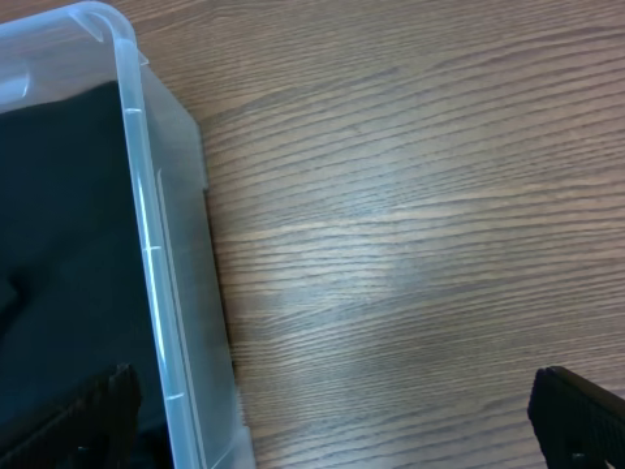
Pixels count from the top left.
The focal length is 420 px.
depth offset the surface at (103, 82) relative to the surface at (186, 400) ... 9.1 centimetres
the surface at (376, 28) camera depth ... 36.5 centimetres
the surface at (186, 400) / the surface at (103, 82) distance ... 24.0 centimetres
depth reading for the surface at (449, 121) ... 34.8 centimetres
